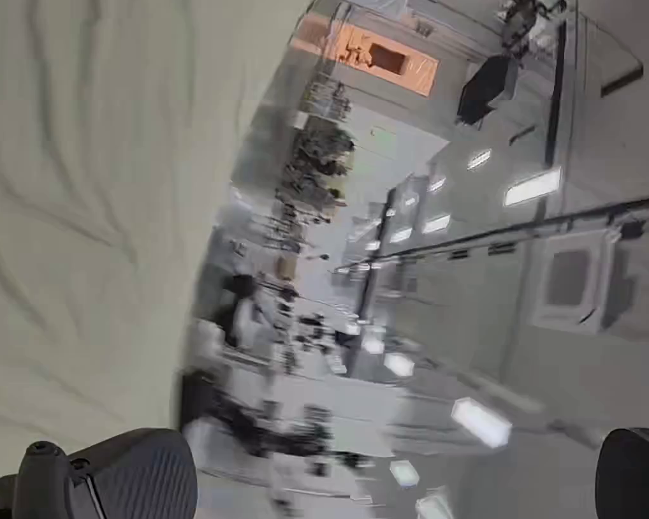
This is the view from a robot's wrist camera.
Depth to the surface at (235, 55), please. Tell me briefly.
From where the picture was taken, the surface at (235, 55) is about 0.61 m away.
How far is the surface at (235, 55) to the surface at (509, 50)? Tell me briefly.
The surface at (235, 55) and the surface at (509, 50) sit about 8.24 m from each other.
If you measured straight from the surface at (384, 402) to the surface at (346, 55) with a ruler, what would you get? Tell me briefly.
The surface at (384, 402) and the surface at (346, 55) are 7.04 m apart.
I'd like the distance from the camera to the surface at (243, 304). Tell me briefly.
The distance from the camera to the surface at (243, 304) is 3.97 m.
Let me know the depth of the surface at (373, 237). Tell me briefly.
The surface at (373, 237) appears at a camera distance of 8.67 m.
